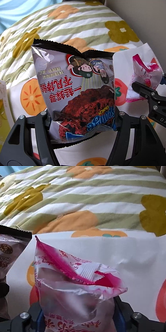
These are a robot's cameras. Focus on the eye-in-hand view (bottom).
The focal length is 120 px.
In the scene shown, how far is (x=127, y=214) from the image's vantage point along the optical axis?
0.425m

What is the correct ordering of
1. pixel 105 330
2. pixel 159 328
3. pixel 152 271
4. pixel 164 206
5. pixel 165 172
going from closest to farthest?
1. pixel 159 328
2. pixel 105 330
3. pixel 152 271
4. pixel 164 206
5. pixel 165 172

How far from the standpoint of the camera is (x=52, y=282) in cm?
8.9

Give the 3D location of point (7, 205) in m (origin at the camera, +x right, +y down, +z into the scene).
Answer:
(-0.448, -0.274, 0.606)

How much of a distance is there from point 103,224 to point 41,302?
377mm

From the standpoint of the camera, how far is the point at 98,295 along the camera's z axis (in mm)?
81

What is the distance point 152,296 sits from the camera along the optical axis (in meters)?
0.126

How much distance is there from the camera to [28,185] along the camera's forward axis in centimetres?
68.8

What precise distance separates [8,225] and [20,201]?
175 mm

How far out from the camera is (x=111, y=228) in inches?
16.25

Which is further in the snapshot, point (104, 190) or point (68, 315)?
point (104, 190)

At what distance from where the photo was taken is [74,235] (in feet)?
0.628

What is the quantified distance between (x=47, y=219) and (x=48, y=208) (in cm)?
6.2

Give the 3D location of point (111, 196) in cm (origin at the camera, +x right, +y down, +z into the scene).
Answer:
(12.6, -23.1, 49.0)

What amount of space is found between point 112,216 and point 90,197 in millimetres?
151

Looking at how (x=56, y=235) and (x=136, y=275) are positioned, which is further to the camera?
(x=56, y=235)

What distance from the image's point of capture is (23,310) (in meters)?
0.138

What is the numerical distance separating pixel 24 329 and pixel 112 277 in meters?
0.079

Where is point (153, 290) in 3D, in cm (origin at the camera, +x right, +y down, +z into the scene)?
(9.0, 4.9, 12.9)

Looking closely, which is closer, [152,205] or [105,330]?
[105,330]

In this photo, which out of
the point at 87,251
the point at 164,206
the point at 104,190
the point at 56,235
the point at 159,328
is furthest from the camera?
the point at 104,190

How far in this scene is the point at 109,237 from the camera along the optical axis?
17.6 cm

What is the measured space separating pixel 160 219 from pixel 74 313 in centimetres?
45.7
